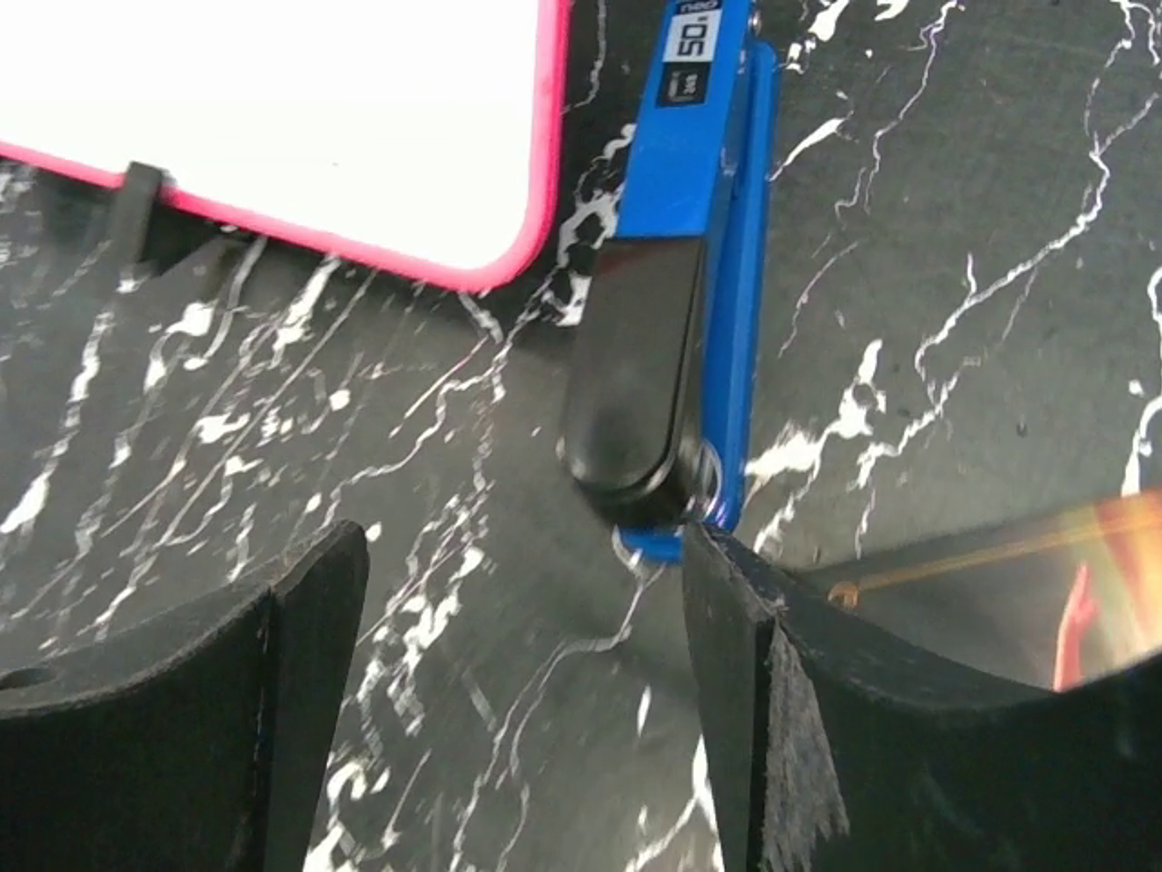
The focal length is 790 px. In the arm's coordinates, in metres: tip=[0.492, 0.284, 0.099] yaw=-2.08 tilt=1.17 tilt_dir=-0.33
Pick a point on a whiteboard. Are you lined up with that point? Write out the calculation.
Whiteboard: pixel (342, 122)
Going straight down, the gripper lands at: (638, 573)
Error right in the picture ≈ -0.054 m
Error up in the picture ≈ 0.111 m
Picture right, in the arm's axes = (cos(yaw), sin(yaw)) = (cos(-2.08), sin(-2.08)) = (-0.487, -0.873)
Picture up, in the arm's axes = (-sin(yaw), cos(yaw)) = (0.873, -0.487)
Move = error right · picture right + error up · picture up = -0.054 · (-0.487, -0.873) + 0.111 · (0.873, -0.487) = (0.123, -0.007) m
Goal = tip + move = (0.492, 0.284) + (0.123, -0.007) = (0.615, 0.277) m
Length of the move = √(0.123² + (-0.007)²) = 0.123 m
Lined up (within 0.02 m)? 0.123 ≥ 0.02, so no
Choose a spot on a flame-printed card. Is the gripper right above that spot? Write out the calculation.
Flame-printed card: pixel (1048, 598)
Going straight down, the gripper lands at: (638, 573)
Error right in the picture ≈ 0.098 m
Error up in the picture ≈ -0.011 m
Picture right, in the arm's axes = (cos(yaw), sin(yaw)) = (cos(-2.08), sin(-2.08)) = (-0.487, -0.873)
Picture up, in the arm's axes = (-sin(yaw), cos(yaw)) = (0.873, -0.487)
Move = error right · picture right + error up · picture up = 0.098 · (-0.487, -0.873) + (-0.011) · (0.873, -0.487) = (-0.057, -0.080) m
Goal = tip + move = (0.492, 0.284) + (-0.057, -0.080) = (0.435, 0.204) m
Length of the move = √((-0.057)² + (-0.080)²) = 0.098 m
Lined up (within 0.02 m)? 0.098 ≥ 0.02, so no
